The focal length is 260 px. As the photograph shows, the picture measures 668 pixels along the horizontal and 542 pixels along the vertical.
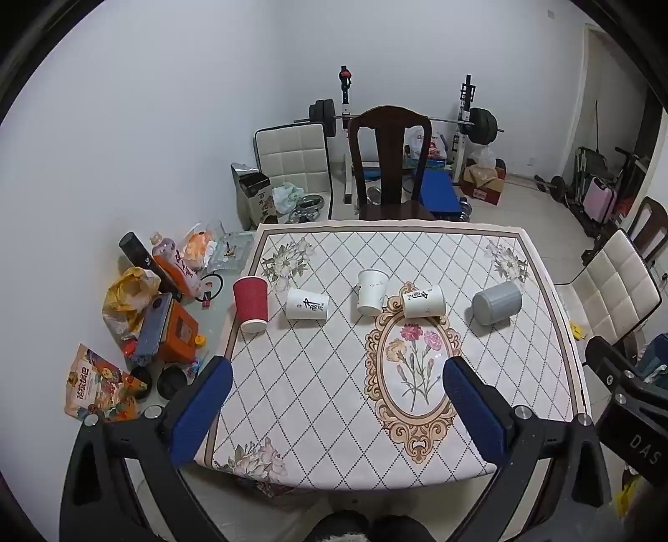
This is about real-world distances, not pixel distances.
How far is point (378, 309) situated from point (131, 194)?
2.277 ft

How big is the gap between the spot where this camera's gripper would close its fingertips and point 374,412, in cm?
37.5

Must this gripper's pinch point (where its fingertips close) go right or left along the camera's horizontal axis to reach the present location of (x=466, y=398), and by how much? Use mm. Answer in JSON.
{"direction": "right", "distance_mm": 55}

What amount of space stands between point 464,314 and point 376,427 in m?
0.320

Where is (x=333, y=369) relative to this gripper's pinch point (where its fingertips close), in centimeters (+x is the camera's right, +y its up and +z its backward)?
(-0.5, -14.2, -36.2)

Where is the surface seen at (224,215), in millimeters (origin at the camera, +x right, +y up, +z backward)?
(-486, 288, -1020)

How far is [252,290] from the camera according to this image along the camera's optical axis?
545 mm

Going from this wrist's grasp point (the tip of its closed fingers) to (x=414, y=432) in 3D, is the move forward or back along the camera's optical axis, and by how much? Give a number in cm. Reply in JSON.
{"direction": "forward", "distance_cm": 26.7}

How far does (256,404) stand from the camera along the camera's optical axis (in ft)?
1.494

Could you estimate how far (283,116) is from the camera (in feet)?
5.409

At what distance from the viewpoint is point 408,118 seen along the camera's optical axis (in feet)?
3.292

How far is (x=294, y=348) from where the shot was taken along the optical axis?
0.528 meters

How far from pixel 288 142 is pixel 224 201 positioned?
0.512 meters

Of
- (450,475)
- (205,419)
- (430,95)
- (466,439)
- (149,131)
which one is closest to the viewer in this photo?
(205,419)

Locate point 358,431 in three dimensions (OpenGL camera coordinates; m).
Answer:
(0.040, -0.276, -0.411)

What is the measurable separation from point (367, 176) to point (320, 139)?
98.4cm

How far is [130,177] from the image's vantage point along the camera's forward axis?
47.1 cm

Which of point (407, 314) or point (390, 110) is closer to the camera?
point (407, 314)

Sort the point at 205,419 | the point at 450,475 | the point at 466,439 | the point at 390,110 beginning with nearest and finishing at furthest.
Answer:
the point at 205,419
the point at 450,475
the point at 466,439
the point at 390,110

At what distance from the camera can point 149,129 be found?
0.491 m

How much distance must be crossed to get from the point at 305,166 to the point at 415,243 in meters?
0.907

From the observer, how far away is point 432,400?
43.2 cm

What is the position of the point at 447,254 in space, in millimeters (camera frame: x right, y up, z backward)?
(306, 74, -653)

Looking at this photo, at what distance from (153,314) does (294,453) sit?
0.414 metres

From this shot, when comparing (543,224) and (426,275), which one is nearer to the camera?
(426,275)

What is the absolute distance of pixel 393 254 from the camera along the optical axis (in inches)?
26.32

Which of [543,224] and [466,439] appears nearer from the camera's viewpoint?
[466,439]
